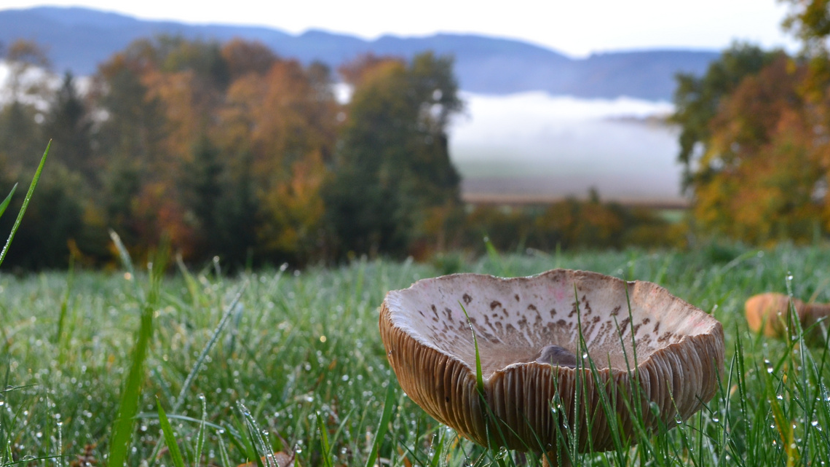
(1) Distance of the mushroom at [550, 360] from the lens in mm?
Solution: 361
